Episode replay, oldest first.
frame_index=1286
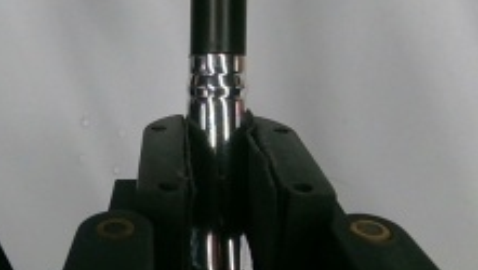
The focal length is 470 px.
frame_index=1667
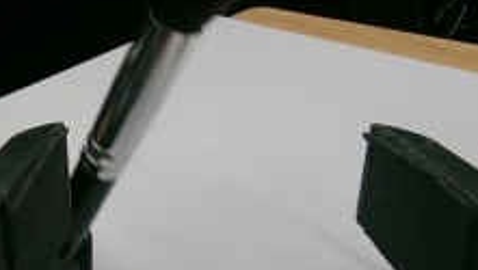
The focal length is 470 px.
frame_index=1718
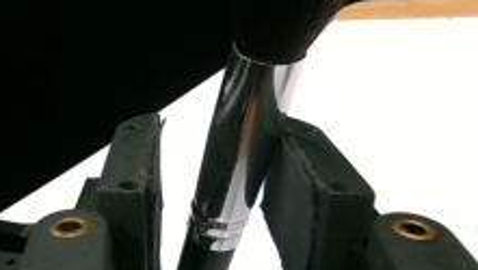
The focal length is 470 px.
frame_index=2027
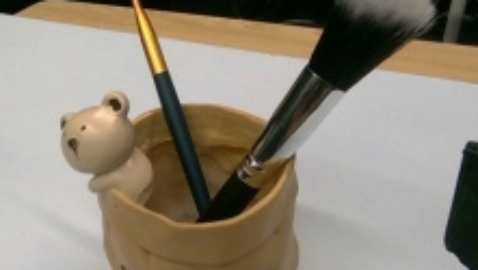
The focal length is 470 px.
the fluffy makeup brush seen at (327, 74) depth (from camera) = 15.3 cm
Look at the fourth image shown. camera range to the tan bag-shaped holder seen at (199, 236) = 15.1 cm
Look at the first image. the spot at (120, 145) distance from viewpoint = 18.3 cm
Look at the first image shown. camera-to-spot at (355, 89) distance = 19.0 cm
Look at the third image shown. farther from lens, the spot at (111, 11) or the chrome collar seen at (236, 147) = The spot at (111, 11)
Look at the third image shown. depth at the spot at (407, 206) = 26.6 cm
